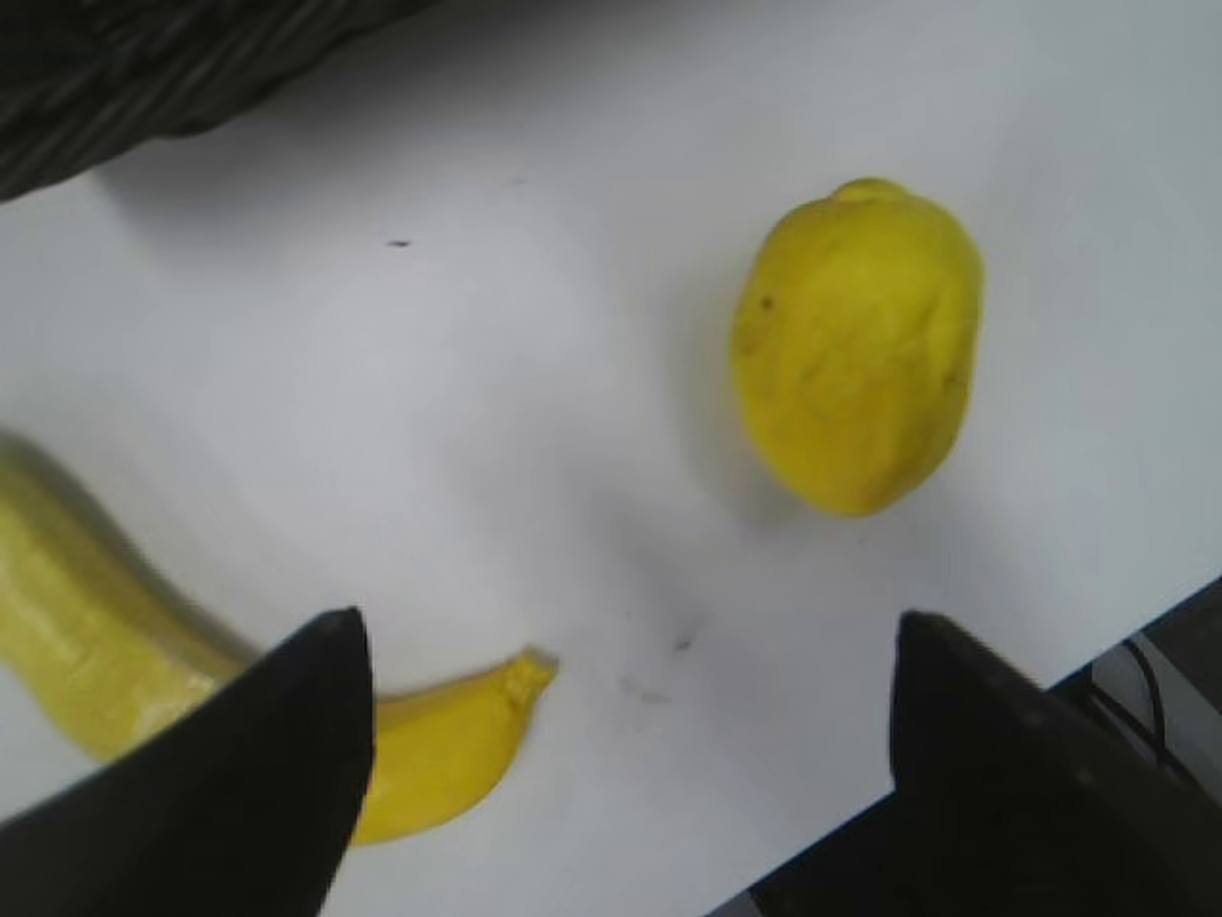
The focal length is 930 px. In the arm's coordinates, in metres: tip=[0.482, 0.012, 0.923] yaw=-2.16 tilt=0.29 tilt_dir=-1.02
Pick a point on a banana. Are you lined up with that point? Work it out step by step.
Banana: pixel (115, 648)
Where the gripper would land: (561, 496)
Gap right in the image ≈ -0.113 m
Gap up in the image ≈ -0.033 m
Image right, in the arm's axes = (cos(yaw), sin(yaw)) = (cos(-2.16), sin(-2.16)) = (-0.556, -0.831)
Image up, in the arm's axes = (-sin(yaw), cos(yaw)) = (0.831, -0.556)
Move = gap right * image right + gap up * image up = -0.113 * (-0.556, -0.831) + (-0.033) * (0.831, -0.556) = (0.035, 0.112) m
New position = tip + move = (0.482, 0.012) + (0.035, 0.112) = (0.517, 0.124) m
Distance to move = sqrt(0.035^2 + 0.112^2) = 0.117 m
Lined up (within 0.02 m)? 0.117 >= 0.02, so no
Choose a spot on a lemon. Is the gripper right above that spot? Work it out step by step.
Lemon: pixel (856, 342)
Where the gripper would land: (561, 496)
Gap right in the image ≈ 0.060 m
Gap up in the image ≈ 0.044 m
Image right, in the arm's axes = (cos(yaw), sin(yaw)) = (cos(-2.16), sin(-2.16)) = (-0.556, -0.831)
Image up, in the arm's axes = (-sin(yaw), cos(yaw)) = (0.831, -0.556)
Move = gap right * image right + gap up * image up = 0.060 * (-0.556, -0.831) + 0.044 * (0.831, -0.556) = (0.003, -0.074) m
New position = tip + move = (0.482, 0.012) + (0.003, -0.074) = (0.485, -0.062) m
Distance to move = sqrt(0.003^2 + (-0.074)^2) = 0.074 m
Lined up (within 0.02 m)? 0.074 >= 0.02, so no
